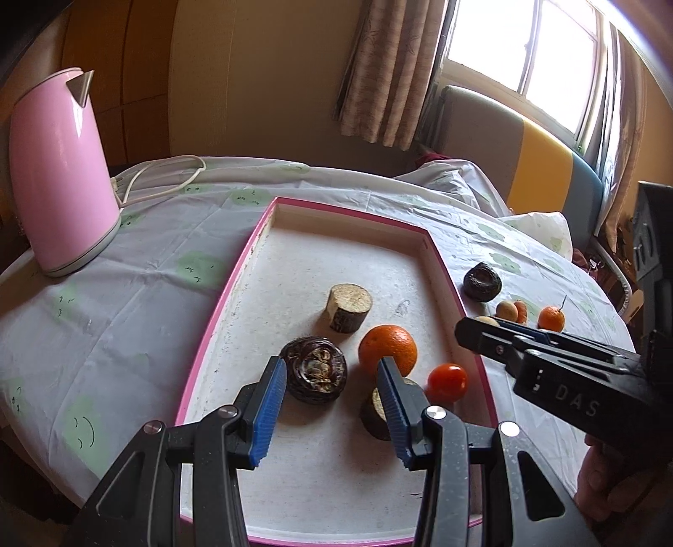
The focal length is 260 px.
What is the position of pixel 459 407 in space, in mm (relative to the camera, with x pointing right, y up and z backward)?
(97, -86, -165)

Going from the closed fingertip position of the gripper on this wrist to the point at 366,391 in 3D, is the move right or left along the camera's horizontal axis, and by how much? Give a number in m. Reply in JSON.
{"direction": "right", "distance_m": 0.024}

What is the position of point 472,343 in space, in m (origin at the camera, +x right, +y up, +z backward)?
(0.085, -0.030, -0.138)

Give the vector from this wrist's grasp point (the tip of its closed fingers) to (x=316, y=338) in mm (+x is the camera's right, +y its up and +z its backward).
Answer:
(-9, 7, -29)

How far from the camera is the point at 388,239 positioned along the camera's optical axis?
298 millimetres

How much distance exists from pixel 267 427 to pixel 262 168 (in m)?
0.401

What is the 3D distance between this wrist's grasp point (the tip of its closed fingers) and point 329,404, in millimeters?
43

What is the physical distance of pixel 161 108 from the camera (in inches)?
38.06

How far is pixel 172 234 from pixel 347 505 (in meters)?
0.303

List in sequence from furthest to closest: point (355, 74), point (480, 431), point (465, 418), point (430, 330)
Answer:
1. point (355, 74)
2. point (430, 330)
3. point (465, 418)
4. point (480, 431)

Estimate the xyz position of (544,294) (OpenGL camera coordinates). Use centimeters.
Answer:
(34.3, -0.1, -31.2)

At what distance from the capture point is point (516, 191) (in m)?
0.884

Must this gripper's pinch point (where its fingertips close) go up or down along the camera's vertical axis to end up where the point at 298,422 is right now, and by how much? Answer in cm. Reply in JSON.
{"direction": "down", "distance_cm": 4.3}

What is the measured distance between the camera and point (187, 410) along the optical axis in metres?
0.109

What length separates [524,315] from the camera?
240 millimetres

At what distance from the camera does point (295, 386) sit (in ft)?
0.460

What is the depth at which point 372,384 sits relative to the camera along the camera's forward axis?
0.558 ft

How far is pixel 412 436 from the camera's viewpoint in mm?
69

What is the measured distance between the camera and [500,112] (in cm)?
71.4

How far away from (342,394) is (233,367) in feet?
0.244

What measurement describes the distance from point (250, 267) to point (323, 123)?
1.148 meters

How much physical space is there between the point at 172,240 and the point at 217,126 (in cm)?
131.3

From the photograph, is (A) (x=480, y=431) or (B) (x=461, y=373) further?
(B) (x=461, y=373)

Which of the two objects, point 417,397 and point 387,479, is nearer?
point 417,397

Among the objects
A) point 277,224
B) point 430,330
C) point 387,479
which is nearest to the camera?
point 387,479

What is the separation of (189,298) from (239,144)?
133.7cm
